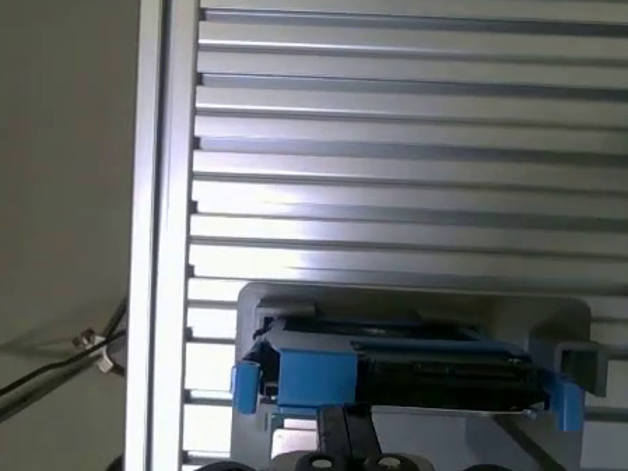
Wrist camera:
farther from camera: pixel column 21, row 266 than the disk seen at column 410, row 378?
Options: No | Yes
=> Yes
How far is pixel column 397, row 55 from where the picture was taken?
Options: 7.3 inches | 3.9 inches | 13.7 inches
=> 13.7 inches
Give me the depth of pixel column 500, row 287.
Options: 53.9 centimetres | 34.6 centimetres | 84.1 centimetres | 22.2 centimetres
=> 34.6 centimetres
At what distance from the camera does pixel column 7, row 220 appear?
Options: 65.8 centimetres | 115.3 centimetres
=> 115.3 centimetres
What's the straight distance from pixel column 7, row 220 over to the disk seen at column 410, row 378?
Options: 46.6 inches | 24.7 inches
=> 46.6 inches
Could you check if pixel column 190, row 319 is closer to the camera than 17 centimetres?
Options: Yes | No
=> No
